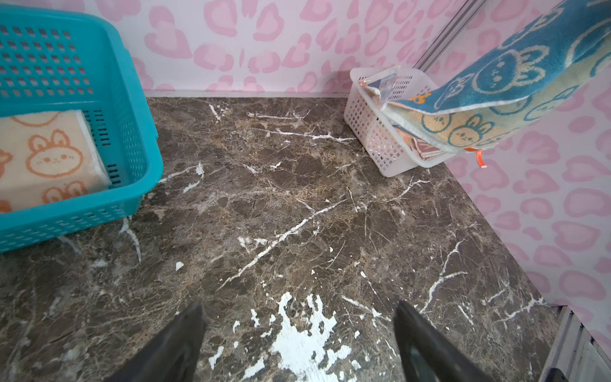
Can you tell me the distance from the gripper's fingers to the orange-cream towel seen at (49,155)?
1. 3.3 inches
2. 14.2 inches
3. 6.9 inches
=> 2
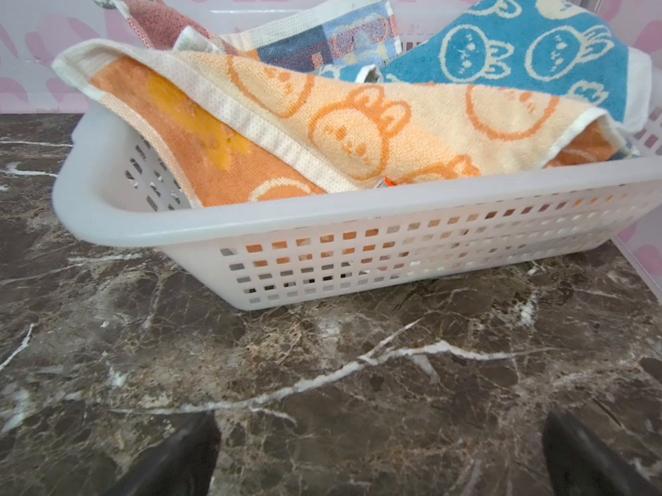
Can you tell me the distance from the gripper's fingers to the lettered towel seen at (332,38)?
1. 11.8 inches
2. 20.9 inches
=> 1
